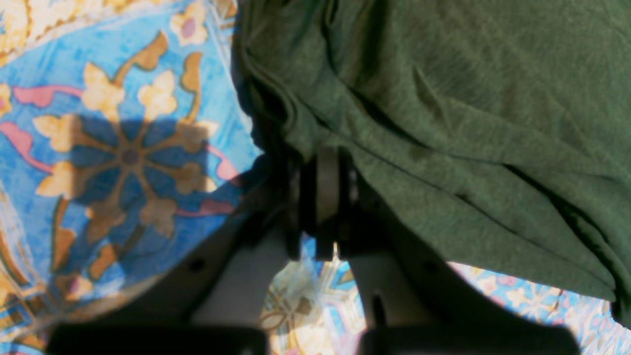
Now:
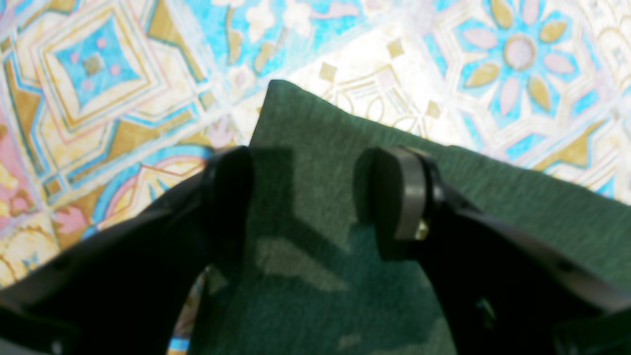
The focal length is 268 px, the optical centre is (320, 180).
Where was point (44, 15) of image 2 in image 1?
out of view
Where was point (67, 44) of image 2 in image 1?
out of view
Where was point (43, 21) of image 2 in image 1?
out of view
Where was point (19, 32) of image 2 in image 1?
out of view
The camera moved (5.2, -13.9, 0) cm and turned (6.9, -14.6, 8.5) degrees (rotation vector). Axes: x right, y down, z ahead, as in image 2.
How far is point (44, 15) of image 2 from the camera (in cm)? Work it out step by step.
In image 1: out of view, so can't triangulate
Depth by eye ≈ 11.4 cm
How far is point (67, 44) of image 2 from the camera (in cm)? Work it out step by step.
In image 1: out of view, so can't triangulate
Depth by eye ≈ 11.5 cm
